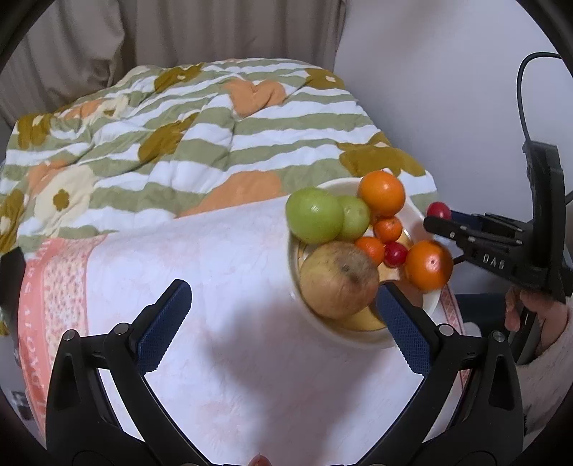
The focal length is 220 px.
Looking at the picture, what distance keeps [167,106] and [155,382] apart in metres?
0.783

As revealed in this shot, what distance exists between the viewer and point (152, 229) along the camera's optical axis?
0.870 ft

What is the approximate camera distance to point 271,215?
0.905 feet

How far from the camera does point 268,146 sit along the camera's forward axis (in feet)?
1.941

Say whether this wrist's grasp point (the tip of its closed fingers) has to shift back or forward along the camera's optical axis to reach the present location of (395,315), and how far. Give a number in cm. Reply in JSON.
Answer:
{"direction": "back", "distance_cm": 4.3}

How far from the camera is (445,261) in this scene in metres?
0.187

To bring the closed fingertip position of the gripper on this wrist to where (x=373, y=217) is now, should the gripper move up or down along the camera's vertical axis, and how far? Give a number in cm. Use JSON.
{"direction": "up", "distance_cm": 3.7}

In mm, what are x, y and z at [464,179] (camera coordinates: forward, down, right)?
(530, -129, 582)

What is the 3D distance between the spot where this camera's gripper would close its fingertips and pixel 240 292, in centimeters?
10.7

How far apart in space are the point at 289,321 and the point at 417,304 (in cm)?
13.4

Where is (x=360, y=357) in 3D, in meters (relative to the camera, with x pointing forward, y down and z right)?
(0.194, 0.149, 0.081)

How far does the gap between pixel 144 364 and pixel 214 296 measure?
16.0 cm

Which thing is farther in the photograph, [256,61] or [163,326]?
[256,61]

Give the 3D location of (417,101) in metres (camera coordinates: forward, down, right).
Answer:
(0.618, -0.432, 0.487)

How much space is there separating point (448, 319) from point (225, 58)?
1.379 meters

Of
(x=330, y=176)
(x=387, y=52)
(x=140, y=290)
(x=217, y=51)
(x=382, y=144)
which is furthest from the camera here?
(x=217, y=51)

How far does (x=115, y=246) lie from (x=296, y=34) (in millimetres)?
1324

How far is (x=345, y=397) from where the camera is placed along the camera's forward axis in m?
0.170

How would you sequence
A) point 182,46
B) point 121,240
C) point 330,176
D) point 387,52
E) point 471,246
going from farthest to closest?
1. point 182,46
2. point 387,52
3. point 330,176
4. point 121,240
5. point 471,246

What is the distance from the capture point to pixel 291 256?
21.5 centimetres

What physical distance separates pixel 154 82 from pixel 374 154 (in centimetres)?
90.6

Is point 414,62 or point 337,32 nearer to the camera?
point 414,62

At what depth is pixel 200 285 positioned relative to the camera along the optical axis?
0.215m

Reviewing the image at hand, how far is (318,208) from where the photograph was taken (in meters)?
0.190

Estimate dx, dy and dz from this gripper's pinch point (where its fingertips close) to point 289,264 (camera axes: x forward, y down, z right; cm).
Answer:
(7.5, 0.7, 0.4)

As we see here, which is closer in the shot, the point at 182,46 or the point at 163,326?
the point at 163,326

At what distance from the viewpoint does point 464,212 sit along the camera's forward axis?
557 millimetres
